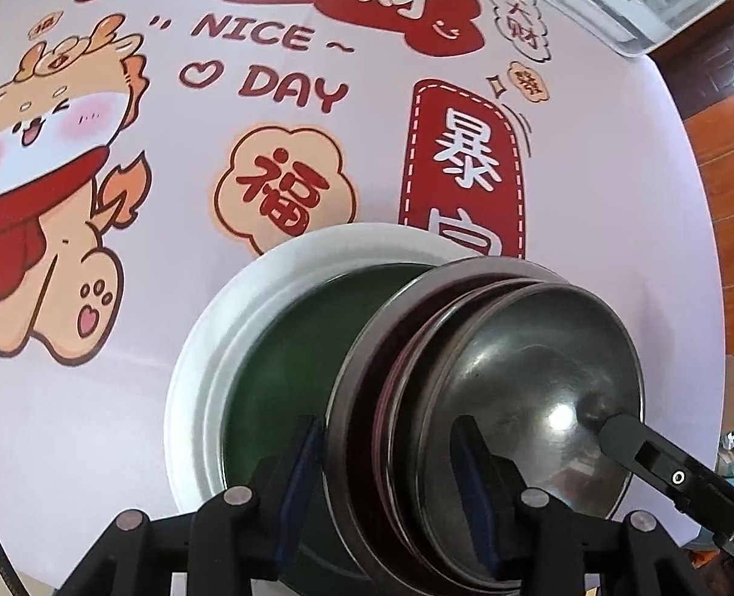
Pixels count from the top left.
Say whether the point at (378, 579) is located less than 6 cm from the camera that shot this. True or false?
false
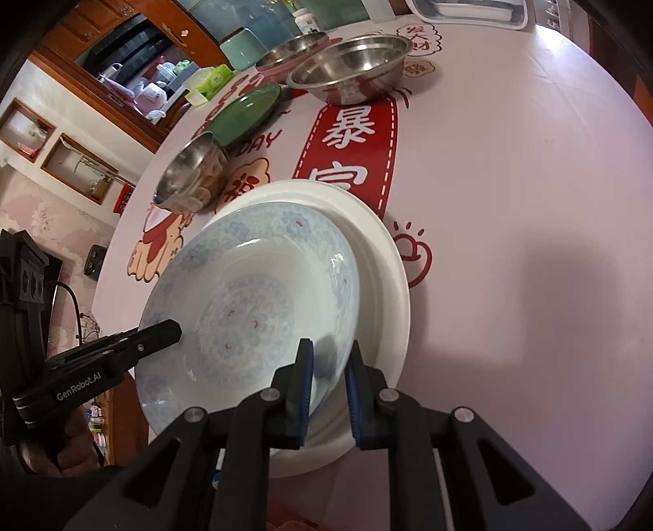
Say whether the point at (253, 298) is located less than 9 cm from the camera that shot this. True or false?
false
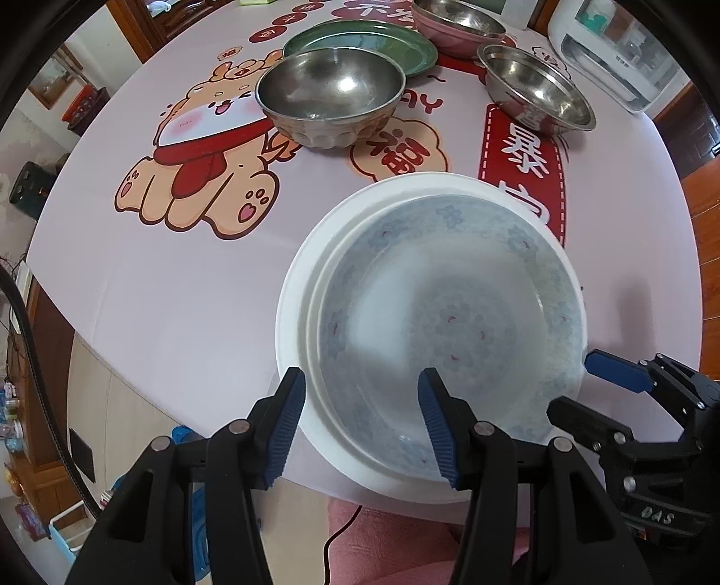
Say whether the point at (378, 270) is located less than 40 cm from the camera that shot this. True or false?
true
